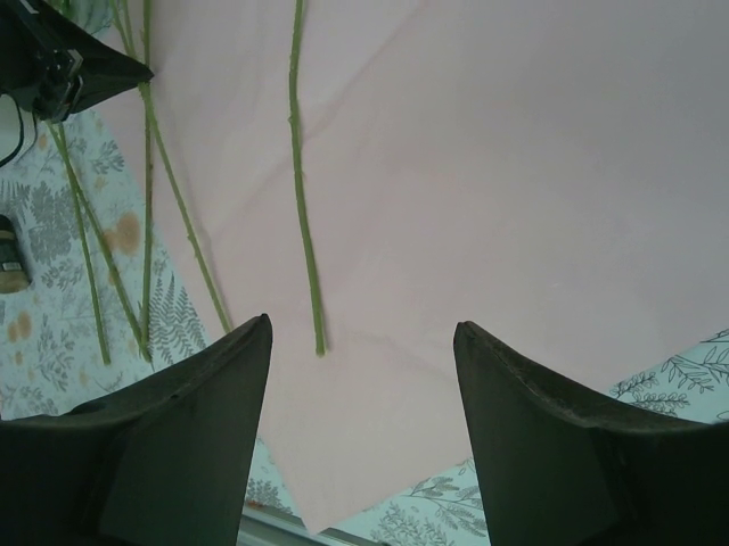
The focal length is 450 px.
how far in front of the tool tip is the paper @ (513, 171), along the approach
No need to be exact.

0.14 meters

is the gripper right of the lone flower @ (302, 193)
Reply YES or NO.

YES

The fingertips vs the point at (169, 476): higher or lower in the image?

higher

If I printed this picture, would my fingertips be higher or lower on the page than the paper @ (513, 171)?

lower

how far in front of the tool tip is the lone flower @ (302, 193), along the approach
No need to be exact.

0.19 meters

